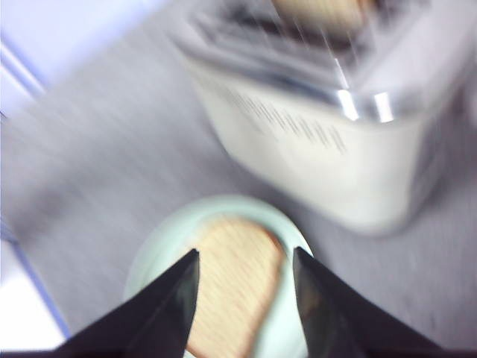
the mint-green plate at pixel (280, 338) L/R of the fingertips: right
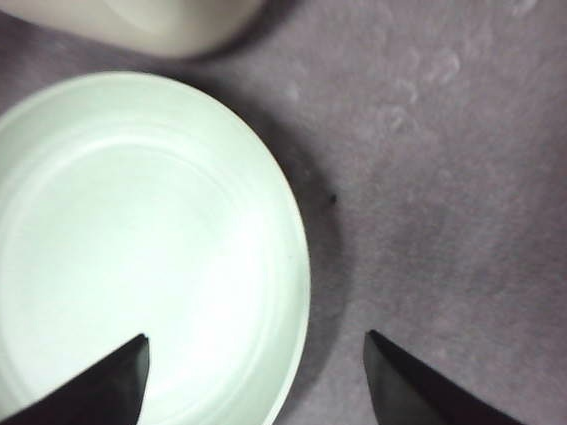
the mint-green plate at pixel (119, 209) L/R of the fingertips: left
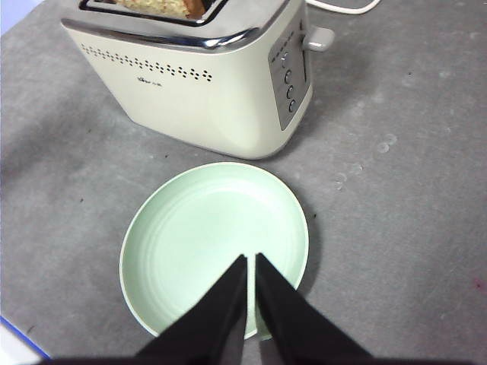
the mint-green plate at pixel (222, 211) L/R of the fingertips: left
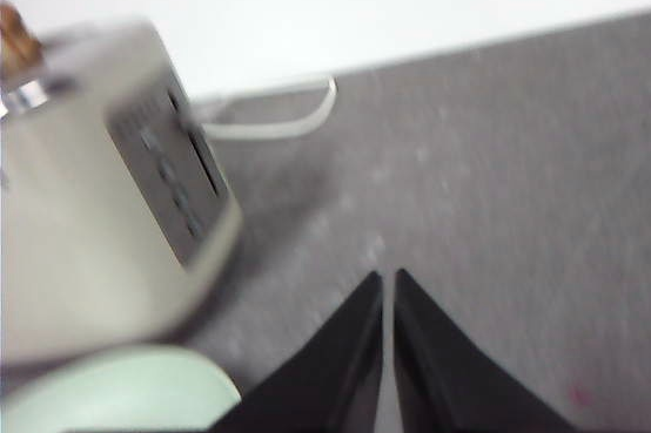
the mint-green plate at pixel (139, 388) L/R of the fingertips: left
